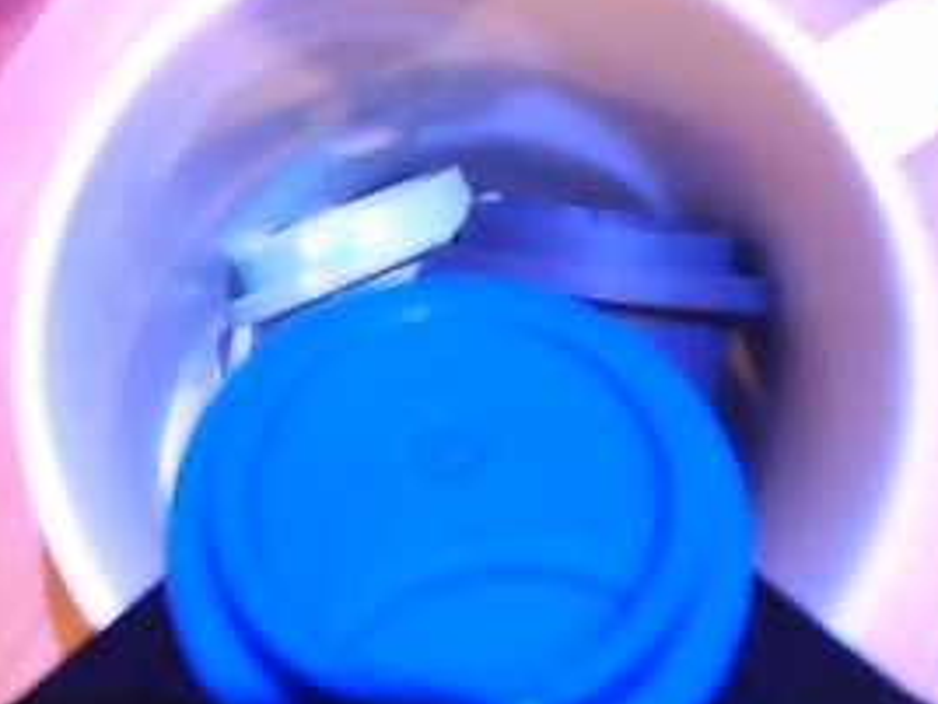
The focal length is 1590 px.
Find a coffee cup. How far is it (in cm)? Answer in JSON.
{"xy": [460, 43], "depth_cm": 17.7}
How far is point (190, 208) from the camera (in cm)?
17.2
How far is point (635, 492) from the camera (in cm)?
8.3
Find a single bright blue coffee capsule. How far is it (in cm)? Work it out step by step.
Position in the image: (460, 551)
Endpoints: (169, 549), (750, 549)
Apparent size = 750 - 169 = 581 px
True size ≈ 3.1 cm
Distance from the camera = focal length * true size / apparent size = 1590 * 3.1 / 581 = 8.5 cm
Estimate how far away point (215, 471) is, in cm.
8.5
